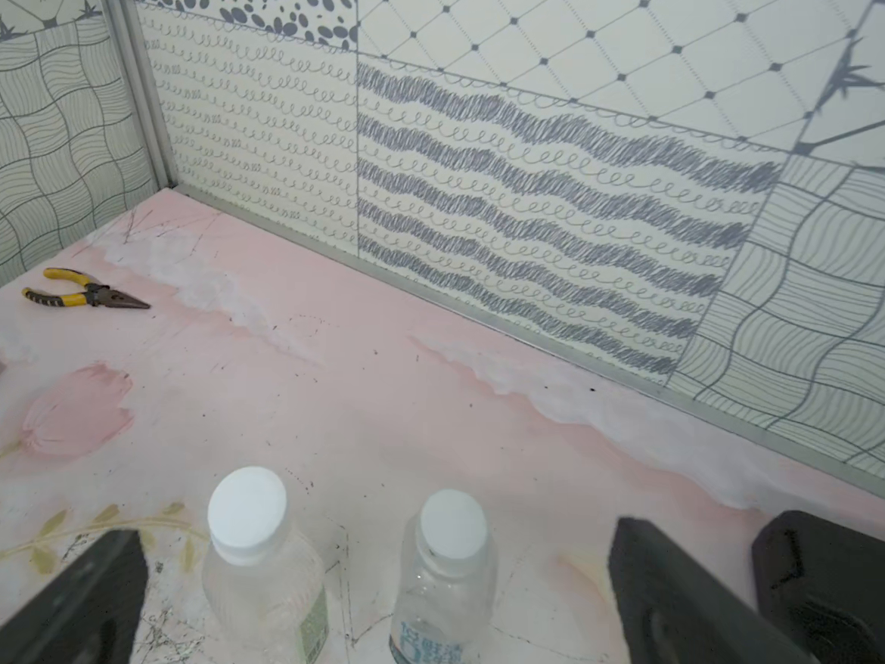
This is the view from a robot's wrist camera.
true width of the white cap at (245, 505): 3.9 centimetres
